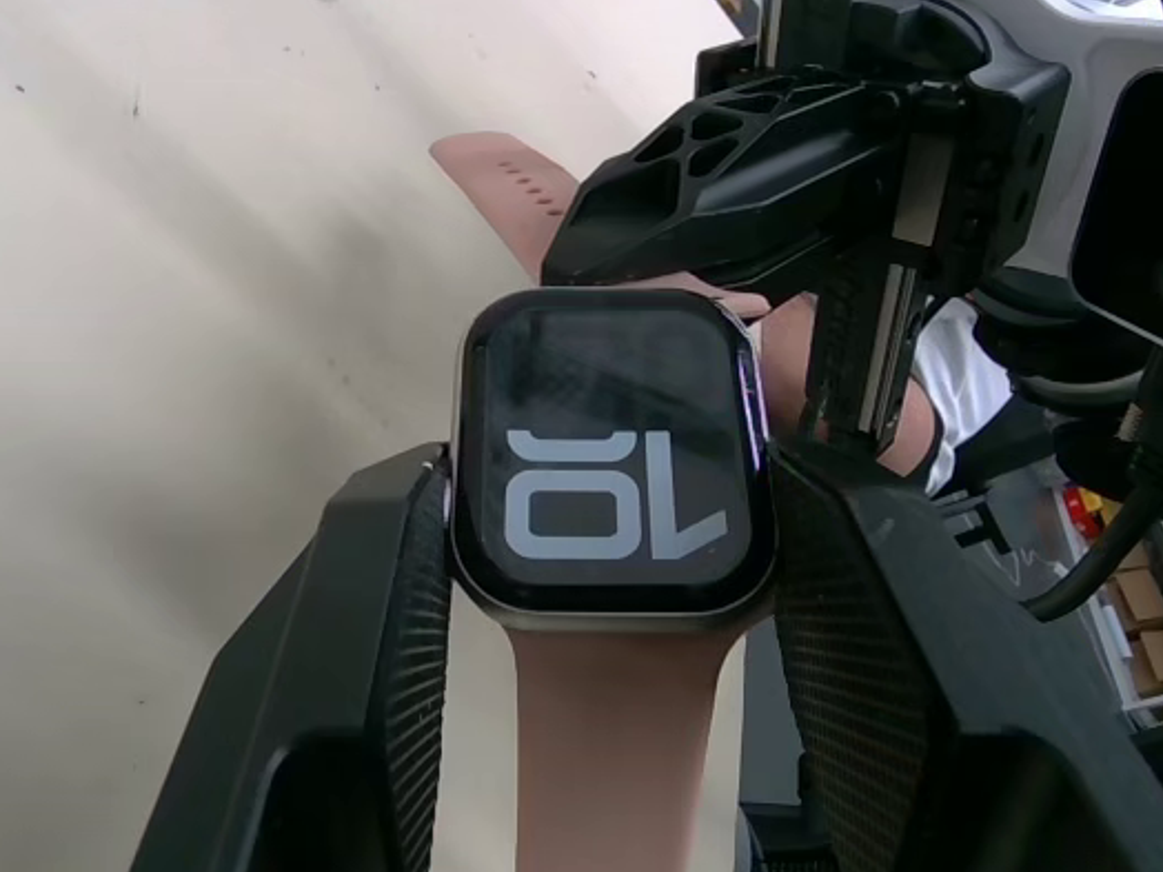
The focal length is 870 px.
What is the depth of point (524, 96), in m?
0.33
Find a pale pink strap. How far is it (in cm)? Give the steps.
Pixel: (615, 704)
Opposite edges: (518, 772), (702, 772)
Size in pixels = 702 - 518 = 184 px
Physical size ≈ 2.1 cm
Distance = focal length · physical size / size in pixels = 870 · 2.1 / 184 = 9.9 cm
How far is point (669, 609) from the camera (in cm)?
8.7
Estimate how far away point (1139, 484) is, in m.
0.17
